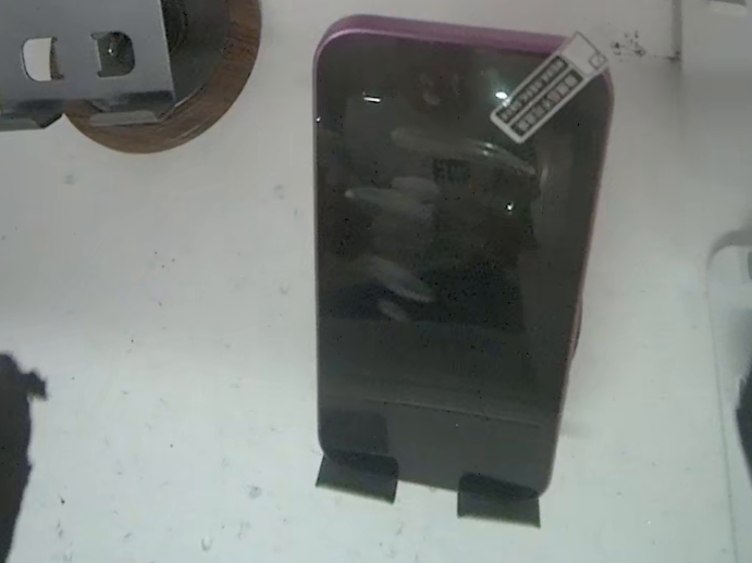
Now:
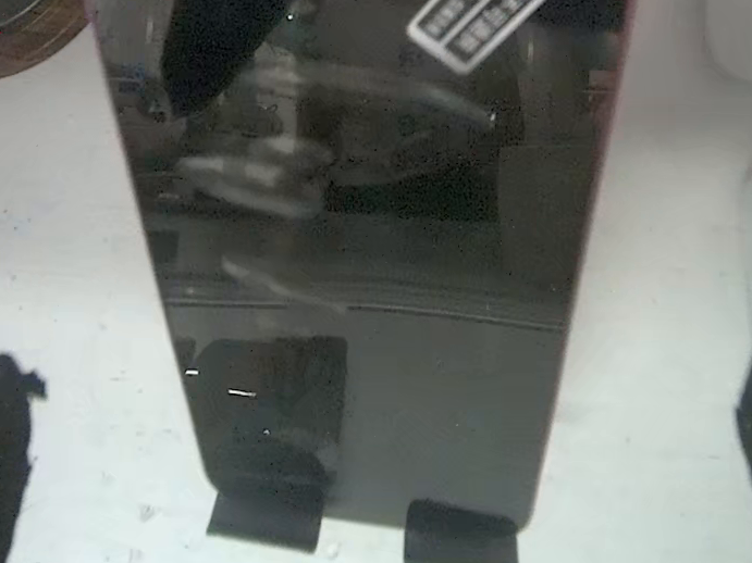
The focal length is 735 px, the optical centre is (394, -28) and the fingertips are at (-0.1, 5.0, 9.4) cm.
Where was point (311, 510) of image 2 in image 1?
[392, 475]
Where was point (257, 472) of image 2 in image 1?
[356, 438]
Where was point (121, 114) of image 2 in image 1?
[317, 181]
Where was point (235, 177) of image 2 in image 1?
[371, 225]
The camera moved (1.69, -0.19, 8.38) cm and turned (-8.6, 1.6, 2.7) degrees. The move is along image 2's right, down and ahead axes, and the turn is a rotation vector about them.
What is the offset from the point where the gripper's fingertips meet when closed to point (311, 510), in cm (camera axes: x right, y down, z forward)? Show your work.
Match in image 1: (392, 475)
Lens distortion: small
Corrected for the turn = (392, 475) rotated by (8.6, -1.6, -2.7) degrees = (392, 327)
Disparity in y = 327 - 510 = -183 px
Pixels from centre = 327 - (-28) = 355 px
Depth = (focal length · move down - pixels from centre · move ahead) / disparity = (735 · (-0.19) - 355 · 8.38) / (-183) = (-139.65 - 2974.9) / (-183) = -3114.55 / (-183) = 17.0 cm
Right of the camera ≈ -1.9 cm
Down from the camera ≈ 11.7 cm
From the fingertips = (right, down, depth) - fingertips = (-1.9, 11.7, 17.0) - (-0.1, 5.0, 9.4) = (-1.8, 6.7, 7.6) cm
Between the fingers? no
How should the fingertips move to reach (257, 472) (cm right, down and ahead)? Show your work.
Match in image 1: (356, 438)
Lens distortion: small
Corrected for the turn = (356, 438) rotated by (8.6, -1.6, -2.7) degrees = (357, 298)
Disparity in y = 298 - 472 = -174 px
Pixels from centre = 298 - (-28) = 326 px
Depth = (focal length · move down - pixels from centre · move ahead) / disparity = (735 · (-0.19) - 326 · 8.38) / (-174) = (-139.65 - 2731.88) / (-174) = -2871.53 / (-174) = 16.5 cm
Right of the camera ≈ -3.1 cm
Down from the camera ≈ 10.6 cm
From the fingertips = (right, down, depth) - fingertips = (-3.1, 10.6, 16.5) - (-0.1, 5.0, 9.4) = (-3.0, 5.6, 7.1) cm
Between the fingers? no
